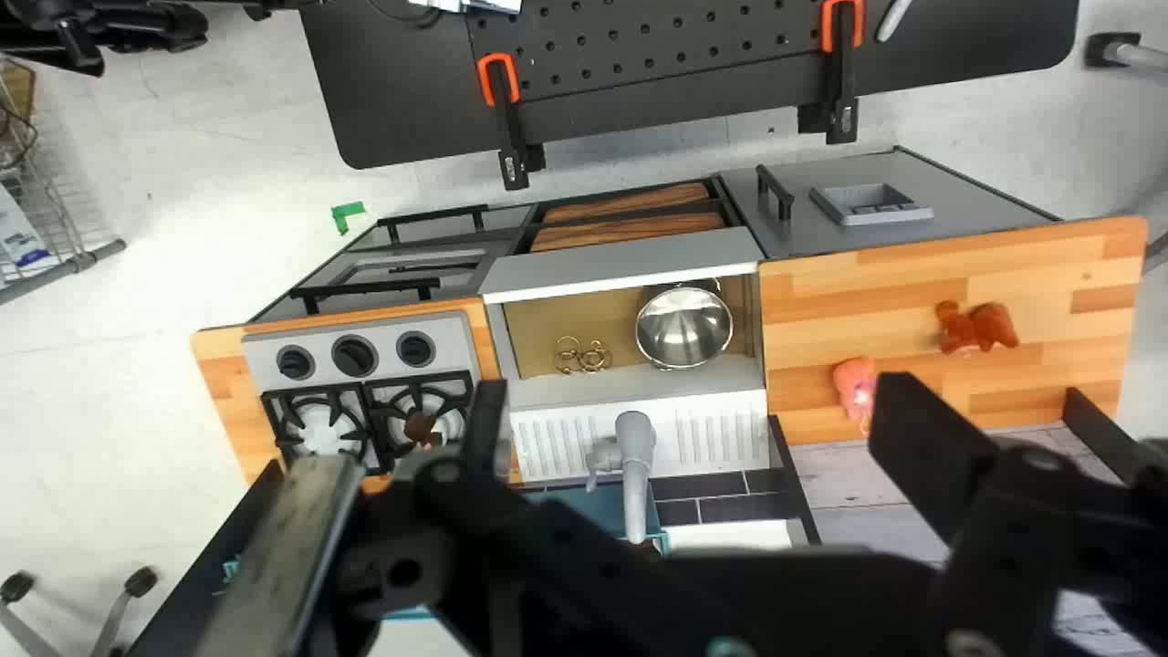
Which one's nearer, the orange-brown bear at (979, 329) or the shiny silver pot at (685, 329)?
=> the orange-brown bear
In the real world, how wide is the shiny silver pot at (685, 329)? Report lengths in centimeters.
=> approx. 12.5 cm
